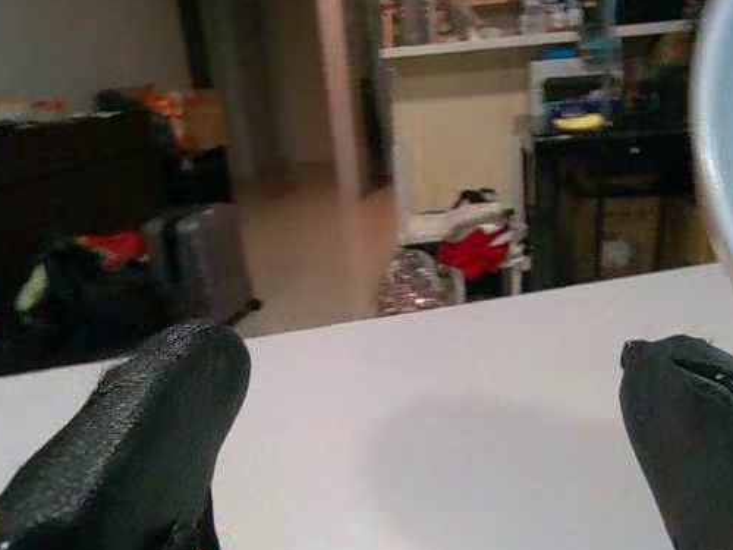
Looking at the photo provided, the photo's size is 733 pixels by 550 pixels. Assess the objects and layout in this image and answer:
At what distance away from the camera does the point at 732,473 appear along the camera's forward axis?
0.070 meters

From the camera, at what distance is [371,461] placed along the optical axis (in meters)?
0.355

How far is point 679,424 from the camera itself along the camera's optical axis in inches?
3.19

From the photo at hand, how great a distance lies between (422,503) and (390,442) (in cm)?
5.8

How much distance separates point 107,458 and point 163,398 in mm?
11

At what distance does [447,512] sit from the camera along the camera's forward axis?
1.007ft

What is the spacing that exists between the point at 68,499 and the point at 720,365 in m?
0.080

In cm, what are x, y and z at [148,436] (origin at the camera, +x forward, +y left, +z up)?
(6.8, 2.5, -1.8)

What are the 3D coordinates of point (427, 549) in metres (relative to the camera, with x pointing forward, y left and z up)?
(0.287, -0.030, -0.135)

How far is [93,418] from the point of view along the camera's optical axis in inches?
2.68

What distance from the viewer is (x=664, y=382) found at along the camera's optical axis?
8.7 cm

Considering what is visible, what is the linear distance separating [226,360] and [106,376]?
17 mm

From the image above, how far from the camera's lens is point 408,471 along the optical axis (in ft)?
1.124

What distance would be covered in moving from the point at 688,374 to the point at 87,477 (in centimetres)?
7.7

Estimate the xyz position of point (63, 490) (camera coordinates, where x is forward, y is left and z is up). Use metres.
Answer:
(0.060, 0.031, -0.022)

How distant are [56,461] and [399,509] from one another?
0.276 meters

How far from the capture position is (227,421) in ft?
0.305

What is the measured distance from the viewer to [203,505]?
0.083 metres
